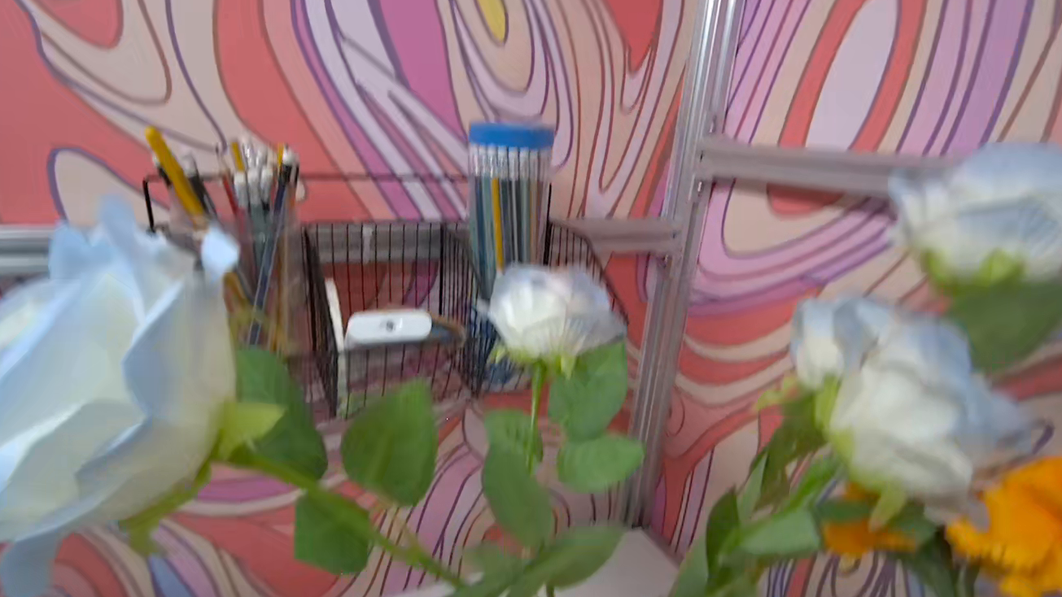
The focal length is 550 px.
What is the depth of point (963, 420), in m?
0.180
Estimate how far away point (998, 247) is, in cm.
23.5
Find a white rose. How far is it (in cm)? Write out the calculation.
Position in the image: (552, 314)
Endpoints: (488, 312), (614, 312)
Size in the image = 614 - 488 = 126 px
Real size ≈ 8.0 cm
Depth = focal length · real size / size in the image = 550 · 8.0 / 126 = 34.9 cm
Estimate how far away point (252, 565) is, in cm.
60.1
